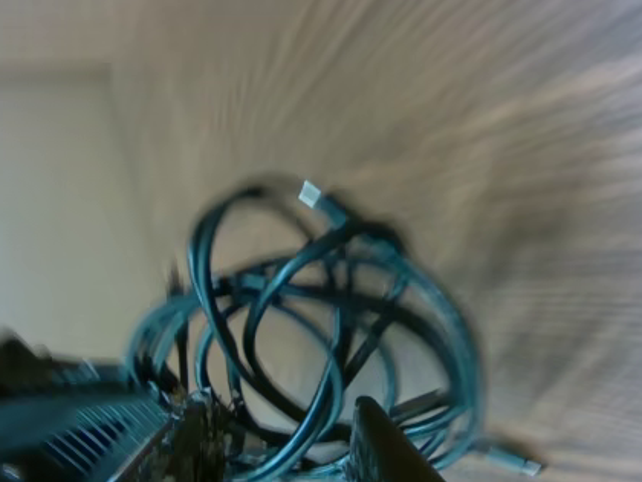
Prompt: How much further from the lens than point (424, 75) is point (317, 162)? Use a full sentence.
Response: Measured from the camera, point (317, 162) sits behind point (424, 75) by 0.107 m.

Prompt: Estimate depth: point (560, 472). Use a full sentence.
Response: Point (560, 472) appears at a camera distance of 0.252 m.

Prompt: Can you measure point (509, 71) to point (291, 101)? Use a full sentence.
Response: The distance from point (509, 71) to point (291, 101) is 0.194 m.

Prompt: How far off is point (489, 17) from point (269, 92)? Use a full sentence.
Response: The distance from point (269, 92) to point (489, 17) is 0.218 m.

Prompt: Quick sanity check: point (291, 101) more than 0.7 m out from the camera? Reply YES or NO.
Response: NO

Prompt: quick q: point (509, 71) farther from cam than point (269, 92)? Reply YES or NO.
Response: NO

